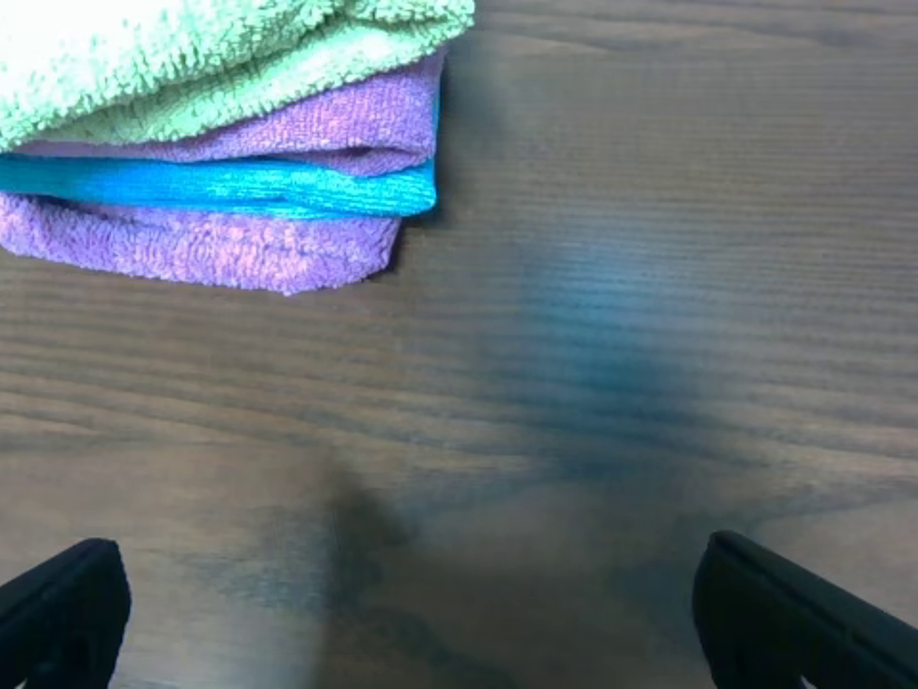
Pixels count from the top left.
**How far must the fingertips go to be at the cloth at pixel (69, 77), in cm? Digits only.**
12.7

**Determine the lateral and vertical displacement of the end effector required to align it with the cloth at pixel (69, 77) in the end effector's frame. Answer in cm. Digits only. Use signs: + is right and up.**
-7.3, 6.6

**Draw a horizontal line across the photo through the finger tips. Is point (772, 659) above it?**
no

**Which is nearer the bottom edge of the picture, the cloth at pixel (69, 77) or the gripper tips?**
the gripper tips

